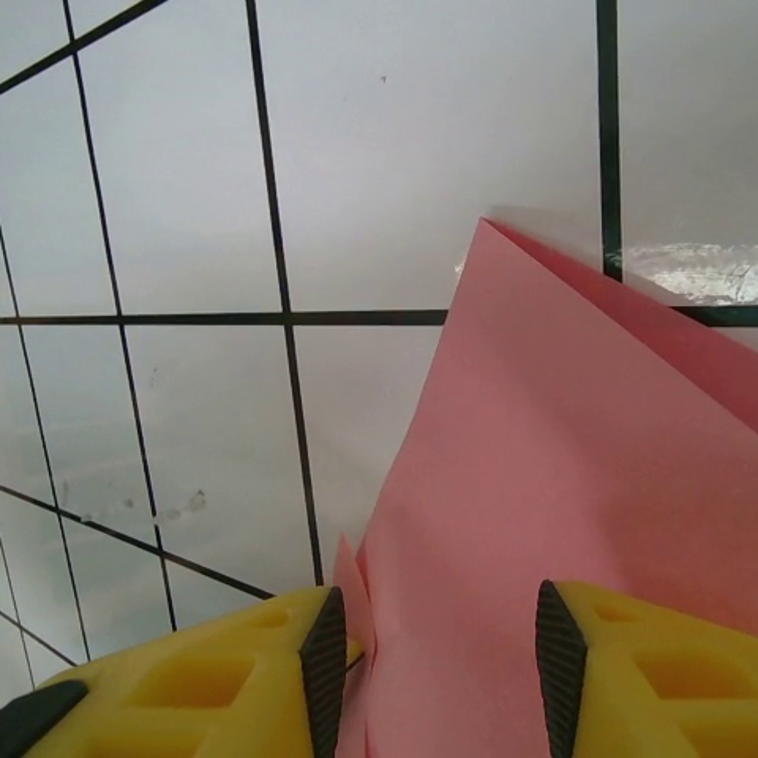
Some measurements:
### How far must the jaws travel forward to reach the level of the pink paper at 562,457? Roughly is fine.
5 cm in the pointing direction.

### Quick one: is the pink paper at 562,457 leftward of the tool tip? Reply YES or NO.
NO.

